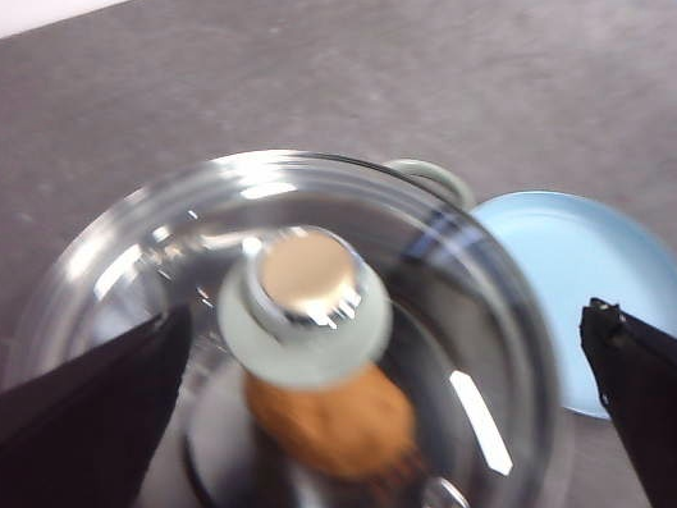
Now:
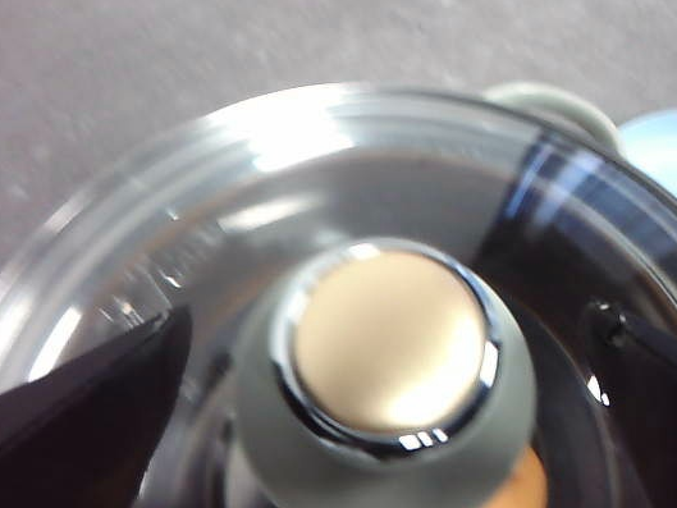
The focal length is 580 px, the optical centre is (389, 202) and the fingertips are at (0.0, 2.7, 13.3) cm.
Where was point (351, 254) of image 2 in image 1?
[293, 232]
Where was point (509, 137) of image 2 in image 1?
[399, 193]
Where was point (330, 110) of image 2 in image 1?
[281, 164]
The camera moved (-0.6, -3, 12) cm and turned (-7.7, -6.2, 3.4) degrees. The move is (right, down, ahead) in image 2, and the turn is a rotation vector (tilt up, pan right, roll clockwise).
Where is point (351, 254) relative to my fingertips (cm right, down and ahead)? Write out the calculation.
Match in image 1: (293, 232)
Lens distortion: small
Without the rotation = (293, 232) rotated by (7.7, 6.2, -3.4) degrees = (356, 158)
Parallax in y = 158 - 254 = -96 px
Pixels from centre = 158 - 202 = -44 px
Depth = (focal length * move down - pixels from centre * move ahead) / parallax = (580 * (-3) - (-44) * 12) / (-96) = (-1740 - (-528)) / (-96) = -1212 / (-96) = 12.6 cm
Right of the camera = (x - centre x) * depth / focal length = (351 - 389) * 12.6 / 580 = -0.8 cm
Down from the camera = (y - centre y) * depth / focal length = (254 - 202) * 12.6 / 580 = 1.1 cm
From the fingertips = (right, down, depth) - fingertips = (-0.8, 1.1, 12.6) - (0.0, 2.7, 13.3) = (-0.8, -1.6, -0.7) cm
Between the fingers? maybe
